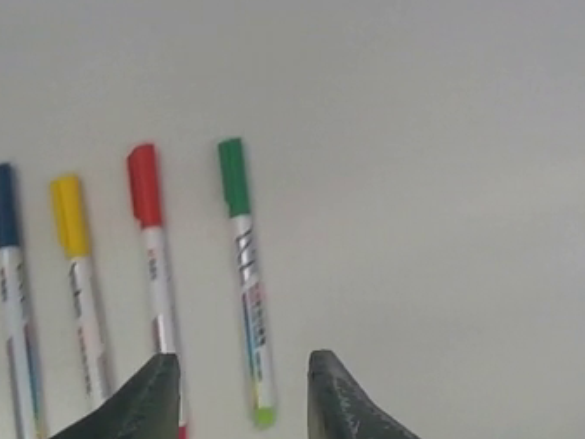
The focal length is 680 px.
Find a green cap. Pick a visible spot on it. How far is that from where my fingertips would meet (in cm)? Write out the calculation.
Where the fingertips would meet: at (243, 366), depth: about 14.8 cm
Green cap: at (231, 155), depth: about 34.1 cm
Ahead = object depth - fingertip depth = 34.1 - 14.8 = 19.3 cm
Right of the fingertips: about -1.7 cm
Down from the fingertips: about -7.4 cm
Straight-line distance = sqrt(ahead^2 + right^2 + down^2) = sqrt(19.3^2 + (-1.7)^2 + (-7.4)^2) = 20.7 cm
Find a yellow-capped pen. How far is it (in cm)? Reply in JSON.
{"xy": [73, 236], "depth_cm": 31.1}
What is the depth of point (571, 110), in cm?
39.8
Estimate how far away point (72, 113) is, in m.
0.333
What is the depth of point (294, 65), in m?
0.365
